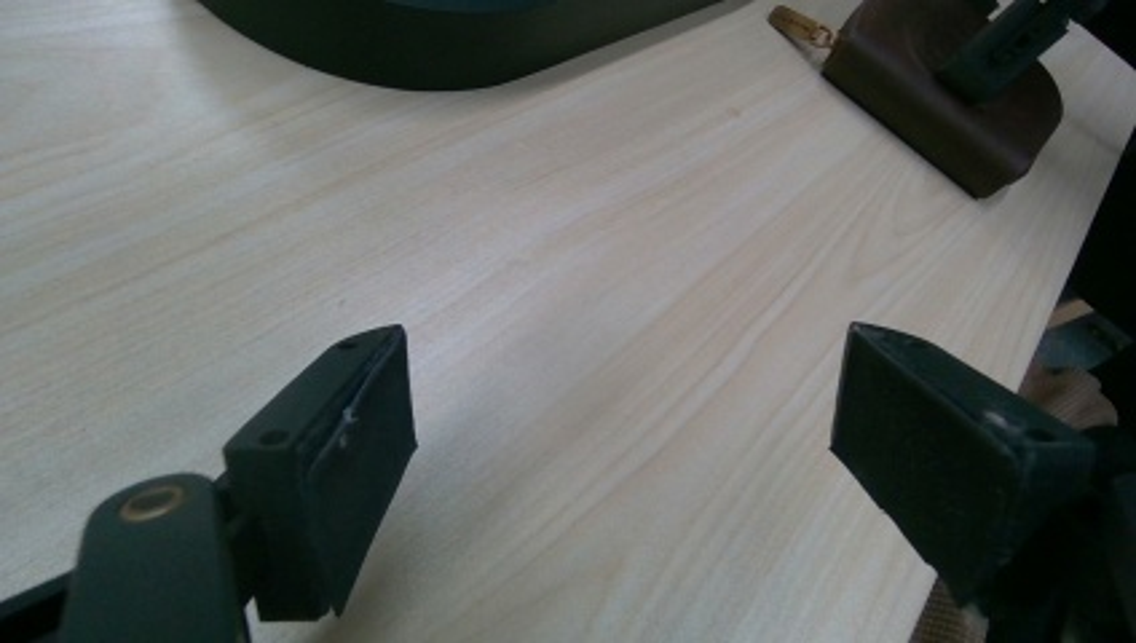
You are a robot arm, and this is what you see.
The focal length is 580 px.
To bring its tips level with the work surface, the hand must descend 4.2 centimeters.
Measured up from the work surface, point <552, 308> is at 0.0 centimeters.
